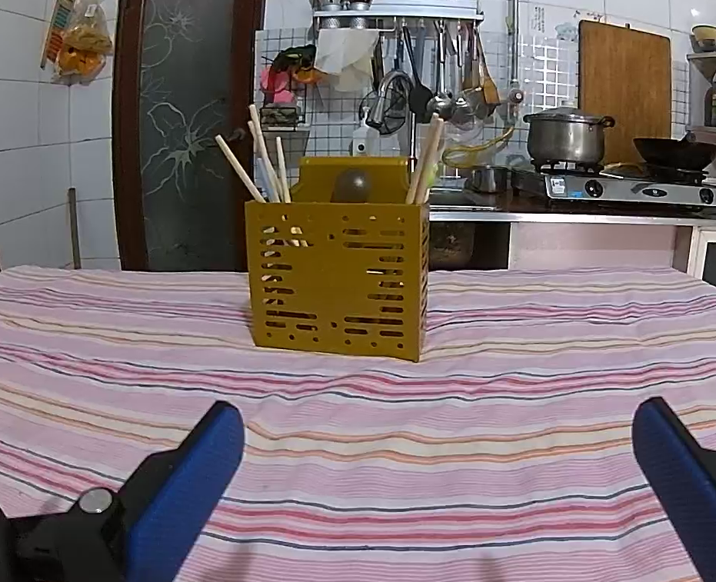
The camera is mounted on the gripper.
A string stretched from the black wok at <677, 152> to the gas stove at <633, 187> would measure 0.27m.
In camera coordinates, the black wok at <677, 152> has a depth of 1.22m.
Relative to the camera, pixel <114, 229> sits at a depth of 1.83m.
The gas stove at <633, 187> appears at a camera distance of 1.17m.
